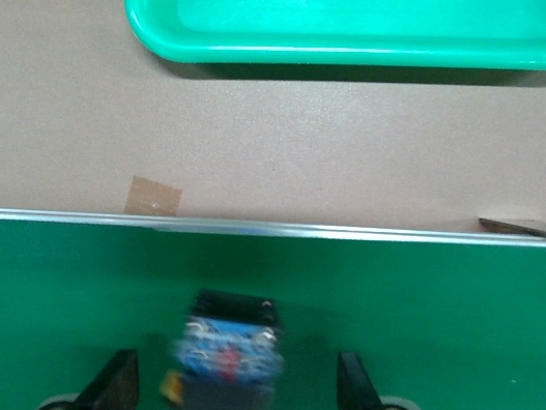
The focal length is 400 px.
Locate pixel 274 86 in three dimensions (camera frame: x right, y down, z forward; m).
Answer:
(0.000, -0.066, 0.226)

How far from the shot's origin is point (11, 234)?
0.527 ft

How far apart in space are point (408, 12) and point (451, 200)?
0.349 ft

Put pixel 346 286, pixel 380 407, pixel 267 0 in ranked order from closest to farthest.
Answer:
pixel 380 407, pixel 346 286, pixel 267 0

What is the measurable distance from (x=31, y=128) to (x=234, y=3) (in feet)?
0.441

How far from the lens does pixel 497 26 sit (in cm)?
22.2

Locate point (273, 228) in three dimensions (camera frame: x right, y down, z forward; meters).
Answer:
(0.000, 0.010, 0.166)

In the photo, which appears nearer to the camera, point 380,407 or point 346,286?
point 380,407

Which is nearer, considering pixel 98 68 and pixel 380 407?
pixel 380 407

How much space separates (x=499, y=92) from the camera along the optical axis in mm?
227

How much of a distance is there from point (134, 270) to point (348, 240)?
0.088 m

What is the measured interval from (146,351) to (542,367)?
16.9 cm

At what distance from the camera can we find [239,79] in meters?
0.225

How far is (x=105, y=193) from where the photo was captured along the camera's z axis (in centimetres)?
23.1

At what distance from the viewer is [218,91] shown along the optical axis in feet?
0.741

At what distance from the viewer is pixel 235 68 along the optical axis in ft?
0.737

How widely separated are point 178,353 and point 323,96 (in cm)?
15.8

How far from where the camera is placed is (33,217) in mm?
161

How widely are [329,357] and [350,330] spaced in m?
0.015

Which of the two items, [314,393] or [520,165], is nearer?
[314,393]

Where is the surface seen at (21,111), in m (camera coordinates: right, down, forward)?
(-0.143, -0.053, 0.226)

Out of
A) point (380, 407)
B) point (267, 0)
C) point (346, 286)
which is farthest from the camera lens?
point (267, 0)

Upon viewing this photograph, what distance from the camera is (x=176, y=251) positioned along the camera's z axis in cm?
16.2
